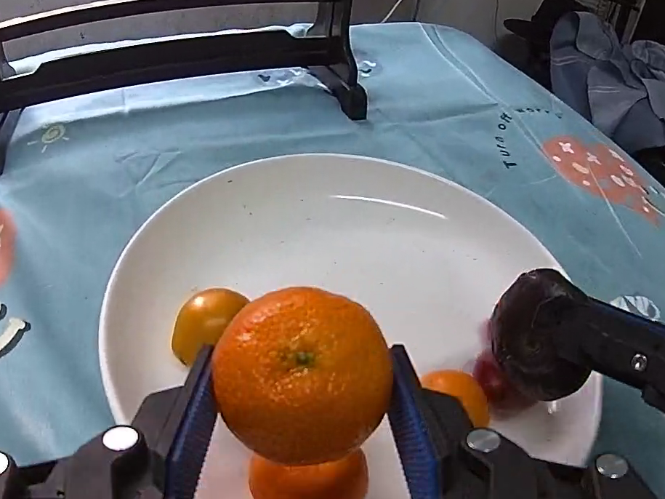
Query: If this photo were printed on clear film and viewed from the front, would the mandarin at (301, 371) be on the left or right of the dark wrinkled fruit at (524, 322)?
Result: left
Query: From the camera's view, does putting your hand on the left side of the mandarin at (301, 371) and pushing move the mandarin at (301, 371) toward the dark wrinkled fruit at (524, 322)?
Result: yes
